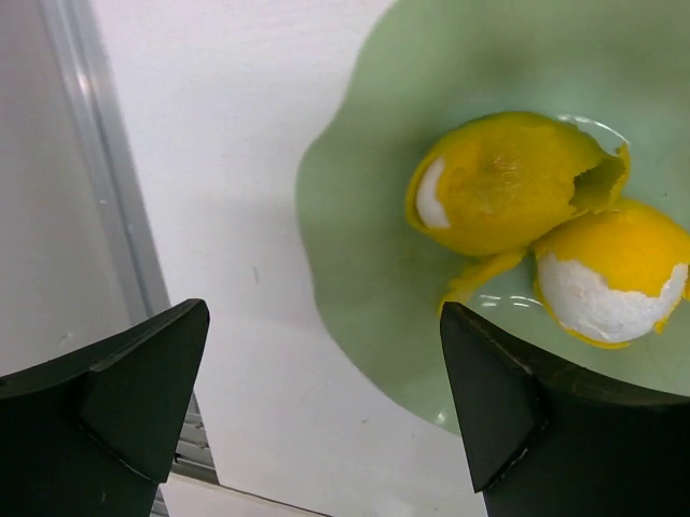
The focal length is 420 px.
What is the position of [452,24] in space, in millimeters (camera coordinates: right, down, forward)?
(44, -90, 159)

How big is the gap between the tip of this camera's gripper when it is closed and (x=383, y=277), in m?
0.08

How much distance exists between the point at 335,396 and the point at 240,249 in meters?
0.14

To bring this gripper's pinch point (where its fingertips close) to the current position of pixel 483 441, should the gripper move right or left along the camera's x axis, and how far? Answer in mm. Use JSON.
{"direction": "right", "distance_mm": 42}

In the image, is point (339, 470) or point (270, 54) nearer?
point (270, 54)

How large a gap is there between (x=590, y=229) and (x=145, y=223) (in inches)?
11.49

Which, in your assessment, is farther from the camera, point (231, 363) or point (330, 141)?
point (231, 363)

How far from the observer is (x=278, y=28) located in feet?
0.72

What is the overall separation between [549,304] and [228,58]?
0.21 metres

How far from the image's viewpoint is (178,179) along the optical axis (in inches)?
11.05

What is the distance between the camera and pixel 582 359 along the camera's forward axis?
0.23 metres

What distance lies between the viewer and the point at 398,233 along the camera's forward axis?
0.22m

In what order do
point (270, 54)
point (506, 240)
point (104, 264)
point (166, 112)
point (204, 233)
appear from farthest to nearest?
point (104, 264), point (204, 233), point (166, 112), point (270, 54), point (506, 240)

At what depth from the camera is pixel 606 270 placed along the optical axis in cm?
16.8

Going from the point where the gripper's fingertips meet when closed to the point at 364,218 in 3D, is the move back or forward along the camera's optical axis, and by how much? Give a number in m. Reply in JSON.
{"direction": "forward", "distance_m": 0.057}

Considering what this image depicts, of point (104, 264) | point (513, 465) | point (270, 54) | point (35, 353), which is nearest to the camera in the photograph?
point (513, 465)

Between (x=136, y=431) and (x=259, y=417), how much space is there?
0.28 metres

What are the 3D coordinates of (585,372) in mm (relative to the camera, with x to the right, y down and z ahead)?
(51, 22, 85)

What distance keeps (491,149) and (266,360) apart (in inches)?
9.18

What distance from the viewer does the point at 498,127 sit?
17.0 centimetres

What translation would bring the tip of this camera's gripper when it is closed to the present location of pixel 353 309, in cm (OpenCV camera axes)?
(1.4, 0.8, 7.1)

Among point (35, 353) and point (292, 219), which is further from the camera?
point (35, 353)

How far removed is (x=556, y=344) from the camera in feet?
0.78

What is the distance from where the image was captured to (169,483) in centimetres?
44.1

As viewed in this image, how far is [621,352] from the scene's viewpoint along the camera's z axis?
0.713 feet

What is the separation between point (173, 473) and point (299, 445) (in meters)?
0.17

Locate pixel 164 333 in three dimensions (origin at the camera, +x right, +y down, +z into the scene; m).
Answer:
(-0.047, 0.019, 0.116)
